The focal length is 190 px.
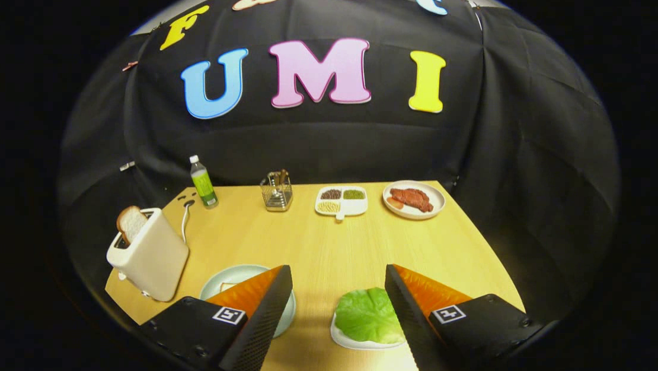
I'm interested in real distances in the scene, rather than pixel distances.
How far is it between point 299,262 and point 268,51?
2.631ft

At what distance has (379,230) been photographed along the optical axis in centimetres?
47.8

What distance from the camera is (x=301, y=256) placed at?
0.417 meters

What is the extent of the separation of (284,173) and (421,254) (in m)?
0.412

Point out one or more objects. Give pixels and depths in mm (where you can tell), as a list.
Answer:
- table (325,247): 436 mm
- small white tray (364,345)
- toaster (149,254)
- pale plate (236,277): 326 mm

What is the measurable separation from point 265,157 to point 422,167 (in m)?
0.658

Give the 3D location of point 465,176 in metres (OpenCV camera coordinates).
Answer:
(0.657, -0.058, 0.779)

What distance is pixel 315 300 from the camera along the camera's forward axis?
30.2cm

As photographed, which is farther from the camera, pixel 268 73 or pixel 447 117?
pixel 447 117

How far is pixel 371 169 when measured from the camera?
76.8cm

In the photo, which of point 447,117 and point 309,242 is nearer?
point 309,242

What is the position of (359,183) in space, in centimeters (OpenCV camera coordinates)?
(11.8, -1.1, 75.1)

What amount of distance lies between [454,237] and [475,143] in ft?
1.915

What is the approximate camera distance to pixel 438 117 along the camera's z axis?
0.654 meters

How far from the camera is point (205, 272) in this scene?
35.8cm

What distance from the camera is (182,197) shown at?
74.5cm

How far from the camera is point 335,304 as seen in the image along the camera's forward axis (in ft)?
0.953

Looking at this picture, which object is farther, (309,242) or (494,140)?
(494,140)
